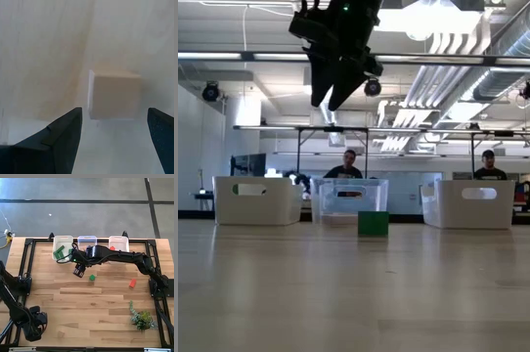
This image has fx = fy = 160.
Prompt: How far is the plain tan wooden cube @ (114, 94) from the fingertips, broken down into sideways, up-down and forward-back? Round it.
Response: 0.00 meters to the left / 0.01 meters up / 0.01 meters forward

